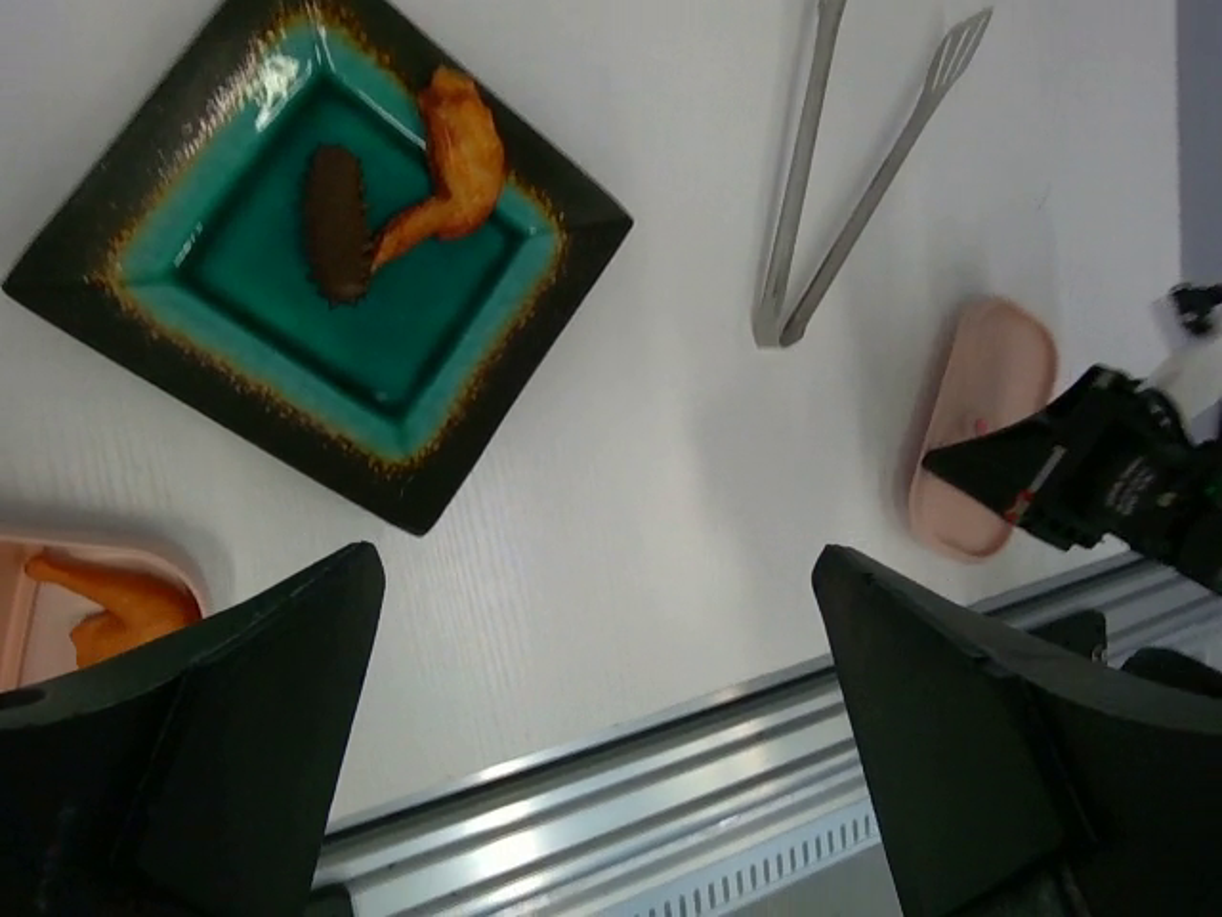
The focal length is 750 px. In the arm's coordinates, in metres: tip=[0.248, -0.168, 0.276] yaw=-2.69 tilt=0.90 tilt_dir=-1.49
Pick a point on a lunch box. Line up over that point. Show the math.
Lunch box: pixel (54, 574)
Spot straight below the gripper: (406, 480)
Error right in the picture ~ -0.149 m
Error up in the picture ~ -0.039 m
Picture right, in the arm's axes = (cos(yaw), sin(yaw)) = (cos(-2.69), sin(-2.69)) = (-0.900, -0.436)
Picture up, in the arm's axes = (-sin(yaw), cos(yaw)) = (0.436, -0.900)
Move = error right * picture right + error up * picture up = -0.149 * (-0.900, -0.436) + (-0.039) * (0.436, -0.900) = (0.117, 0.100) m
New position = tip + move = (0.248, -0.168) + (0.117, 0.100) = (0.365, -0.068) m
Distance to move = sqrt(0.117**2 + 0.100**2) = 0.154 m
Already lined up (within 0.02 m)? 0.154 >= 0.02, so no
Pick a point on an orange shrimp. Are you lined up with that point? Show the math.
Orange shrimp: pixel (455, 169)
Spot straight below the gripper: (406, 480)
Error right in the picture ~ 0.021 m
Error up in the picture ~ 0.152 m
Picture right, in the arm's axes = (cos(yaw), sin(yaw)) = (cos(-2.69), sin(-2.69)) = (-0.900, -0.436)
Picture up, in the arm's axes = (-sin(yaw), cos(yaw)) = (0.436, -0.900)
Move = error right * picture right + error up * picture up = 0.021 * (-0.900, -0.436) + 0.152 * (0.436, -0.900) = (0.047, -0.146) m
New position = tip + move = (0.248, -0.168) + (0.047, -0.146) = (0.295, -0.314) m
Distance to move = sqrt(0.047**2 + (-0.146)**2) = 0.153 m
Lined up (within 0.02 m)? 0.153 >= 0.02, so no
